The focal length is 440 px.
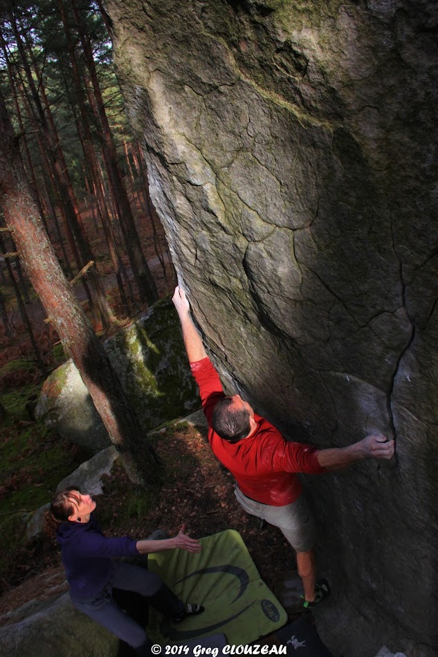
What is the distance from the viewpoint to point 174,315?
788 cm

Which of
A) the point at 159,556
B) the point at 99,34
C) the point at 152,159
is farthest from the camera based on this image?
the point at 99,34

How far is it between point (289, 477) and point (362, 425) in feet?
3.22

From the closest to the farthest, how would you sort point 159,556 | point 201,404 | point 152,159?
point 152,159 → point 159,556 → point 201,404

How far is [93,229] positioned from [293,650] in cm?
3140

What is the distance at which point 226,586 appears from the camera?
167 inches

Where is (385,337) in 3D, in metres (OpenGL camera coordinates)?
(0.90, -0.05, -2.38)

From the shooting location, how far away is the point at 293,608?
3.94m

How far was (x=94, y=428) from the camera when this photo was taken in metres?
8.24

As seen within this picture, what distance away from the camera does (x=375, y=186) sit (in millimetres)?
2047

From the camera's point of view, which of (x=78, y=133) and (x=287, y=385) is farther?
(x=78, y=133)

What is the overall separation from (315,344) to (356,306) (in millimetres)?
436

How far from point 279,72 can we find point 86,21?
13.4 metres

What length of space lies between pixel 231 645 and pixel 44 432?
24.6ft

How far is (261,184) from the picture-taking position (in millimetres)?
2457

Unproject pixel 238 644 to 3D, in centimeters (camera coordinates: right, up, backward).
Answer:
(16, -267, -371)

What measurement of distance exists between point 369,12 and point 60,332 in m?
4.53

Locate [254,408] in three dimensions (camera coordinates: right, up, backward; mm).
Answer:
(313, -709, -3895)

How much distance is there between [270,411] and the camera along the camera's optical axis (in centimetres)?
366

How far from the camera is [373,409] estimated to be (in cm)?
269

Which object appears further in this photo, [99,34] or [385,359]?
[99,34]

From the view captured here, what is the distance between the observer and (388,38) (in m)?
1.79

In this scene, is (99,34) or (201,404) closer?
(201,404)
